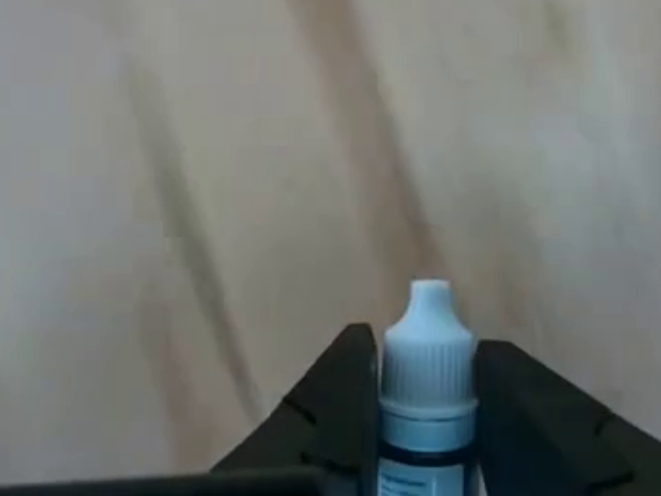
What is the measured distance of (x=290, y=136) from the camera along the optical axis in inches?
4.80

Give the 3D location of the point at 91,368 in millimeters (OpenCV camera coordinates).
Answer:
(-48, 25, 131)

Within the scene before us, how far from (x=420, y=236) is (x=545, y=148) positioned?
0.028m

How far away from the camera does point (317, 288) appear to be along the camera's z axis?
0.121 m

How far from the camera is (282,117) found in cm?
12.2

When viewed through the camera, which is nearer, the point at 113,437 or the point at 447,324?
the point at 447,324

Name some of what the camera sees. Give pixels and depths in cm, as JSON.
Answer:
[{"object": "white cap", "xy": [430, 339], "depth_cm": 9.3}, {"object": "tiny food coloring bottle", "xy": [426, 447], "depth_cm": 8.8}]

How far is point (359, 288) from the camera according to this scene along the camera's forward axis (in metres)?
0.120

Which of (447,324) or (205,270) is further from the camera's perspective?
(205,270)

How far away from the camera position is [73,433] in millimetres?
131

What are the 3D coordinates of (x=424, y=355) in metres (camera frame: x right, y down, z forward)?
(0.014, 0.016, 0.092)

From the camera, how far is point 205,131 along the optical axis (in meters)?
0.125

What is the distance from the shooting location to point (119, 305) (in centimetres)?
12.9

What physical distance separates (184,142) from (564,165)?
7.4 centimetres

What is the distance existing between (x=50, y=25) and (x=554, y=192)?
10.6 cm

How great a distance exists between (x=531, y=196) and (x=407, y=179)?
0.024m

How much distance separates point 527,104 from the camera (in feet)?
0.372

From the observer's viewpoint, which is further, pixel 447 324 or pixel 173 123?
pixel 173 123
